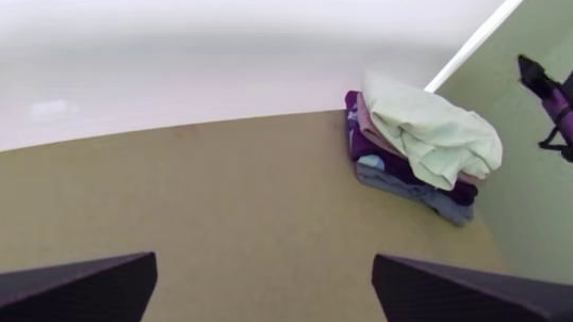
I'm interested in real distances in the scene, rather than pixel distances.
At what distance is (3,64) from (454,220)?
828 millimetres

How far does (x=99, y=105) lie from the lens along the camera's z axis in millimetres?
482

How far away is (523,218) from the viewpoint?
1.719m

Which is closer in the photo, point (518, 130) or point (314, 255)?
point (314, 255)

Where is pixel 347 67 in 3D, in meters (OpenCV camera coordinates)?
(0.128, -0.194, 0.741)

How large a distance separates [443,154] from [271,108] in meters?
0.341

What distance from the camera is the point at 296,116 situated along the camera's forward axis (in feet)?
2.253

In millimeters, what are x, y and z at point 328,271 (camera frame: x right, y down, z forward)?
(64, 164, 529)

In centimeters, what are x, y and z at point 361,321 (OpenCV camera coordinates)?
(11.5, 23.8, 50.4)

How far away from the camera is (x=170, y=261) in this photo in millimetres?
432

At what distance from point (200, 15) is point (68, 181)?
0.281 m

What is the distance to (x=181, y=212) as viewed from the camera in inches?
18.77

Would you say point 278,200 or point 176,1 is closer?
point 176,1

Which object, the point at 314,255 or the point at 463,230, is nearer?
the point at 314,255

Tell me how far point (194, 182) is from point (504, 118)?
187.3cm

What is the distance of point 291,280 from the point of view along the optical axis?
0.493 m

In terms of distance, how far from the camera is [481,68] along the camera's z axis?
132.4 centimetres

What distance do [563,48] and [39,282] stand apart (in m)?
2.111

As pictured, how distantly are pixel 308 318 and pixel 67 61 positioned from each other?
46.7 cm

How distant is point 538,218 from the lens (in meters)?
1.643

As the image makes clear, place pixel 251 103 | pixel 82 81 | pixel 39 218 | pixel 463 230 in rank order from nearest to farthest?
pixel 39 218 < pixel 82 81 < pixel 251 103 < pixel 463 230

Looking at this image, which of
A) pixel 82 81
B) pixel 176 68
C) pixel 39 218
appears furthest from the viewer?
pixel 176 68

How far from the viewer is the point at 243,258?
481mm
